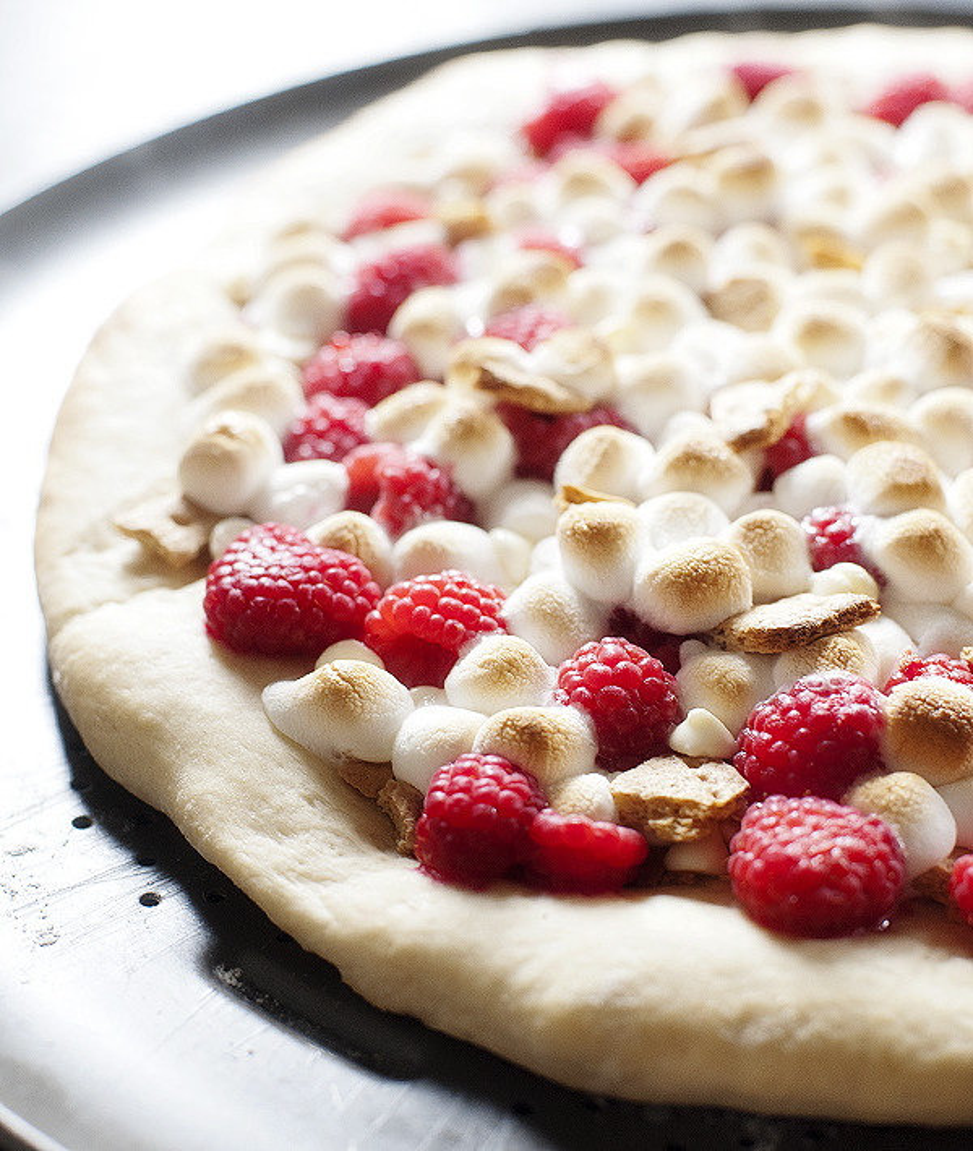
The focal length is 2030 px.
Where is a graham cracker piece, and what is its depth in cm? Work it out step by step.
Location: (793, 621)
Edges: (714, 639), (878, 603)
Span in pixels = √((878 - 714)² + (639 - 603)²) = 168 px
Actual span ≈ 2.1 cm
Distance = focal length × actual span / span in pixels = 2030 × 2.1 / 168 = 25.4 cm
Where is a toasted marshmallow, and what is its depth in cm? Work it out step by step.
Location: (341, 710)
Edges: (263, 704), (407, 714)
Span in pixels = √((407 - 263)² + (714 - 704)²) = 144 px
Actual span ≈ 1.8 cm
Distance = focal length × actual span / span in pixels = 2030 × 1.8 / 144 = 25.4 cm
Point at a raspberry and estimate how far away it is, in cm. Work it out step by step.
Location: (286, 594)
Edges: (206, 590), (380, 595)
Span in pixels = √((380 - 206)² + (595 - 590)²) = 174 px
Actual span ≈ 2.2 cm
Distance = focal length × actual span / span in pixels = 2030 × 2.2 / 174 = 25.7 cm
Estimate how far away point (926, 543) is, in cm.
25.8
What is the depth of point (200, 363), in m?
0.311
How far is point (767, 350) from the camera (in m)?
0.297
